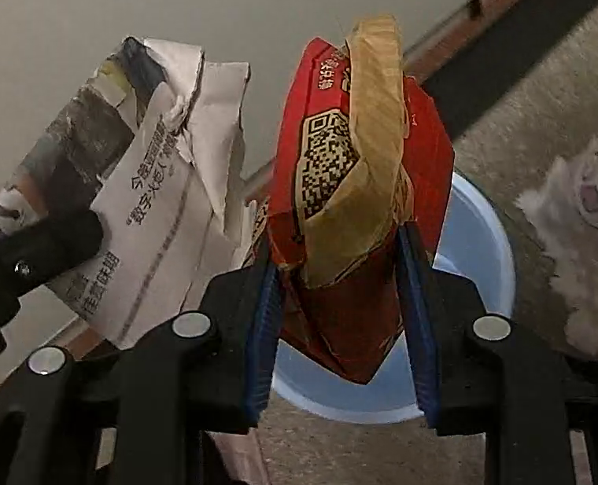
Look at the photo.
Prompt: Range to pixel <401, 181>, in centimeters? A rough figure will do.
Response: 11

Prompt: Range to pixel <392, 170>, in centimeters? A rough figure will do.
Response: 11

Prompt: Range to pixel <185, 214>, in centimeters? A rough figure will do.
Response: 19

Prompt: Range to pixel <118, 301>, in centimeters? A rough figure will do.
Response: 17

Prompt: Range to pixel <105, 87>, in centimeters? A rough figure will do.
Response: 16

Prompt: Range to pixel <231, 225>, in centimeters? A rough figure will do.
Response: 22

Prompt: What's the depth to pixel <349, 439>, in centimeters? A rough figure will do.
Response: 64

